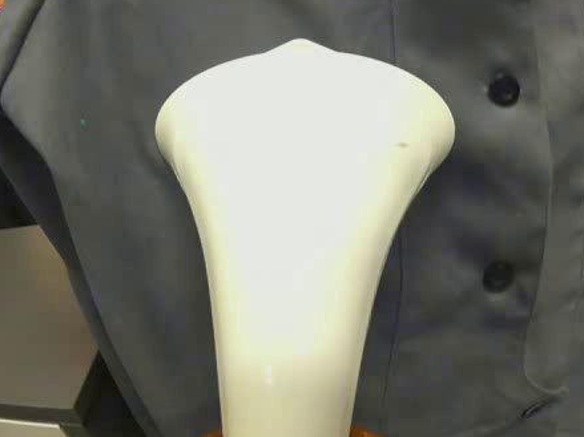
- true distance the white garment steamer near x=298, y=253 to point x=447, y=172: 9.8 cm
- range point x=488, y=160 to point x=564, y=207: 5.3 cm
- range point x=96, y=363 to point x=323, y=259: 21.2 cm
